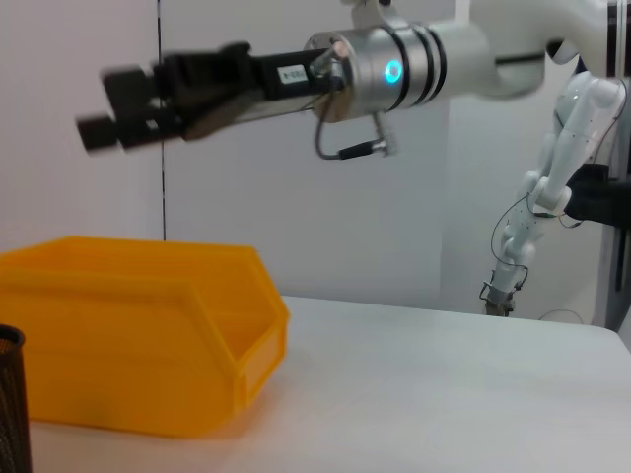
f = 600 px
Question: What is the depth value of the yellow trash can @ (148, 335)? [cm]
Answer: Roughly 41.2 cm from the viewpoint.

Question: Tell me the distance between the camera and pixel (143, 19). [cm]
Answer: It's about 79.7 cm away.

Question: What is the depth value of pixel (607, 302)? [cm]
Answer: I'd say 213.4 cm.

Question: Identify the one closer to the camera: pixel (223, 417) or pixel (214, 231).
Answer: Should be pixel (223, 417).

Question: I want to know how far pixel (398, 440) is from the camera. [cm]
Answer: It's roughly 43.7 cm from the lens.

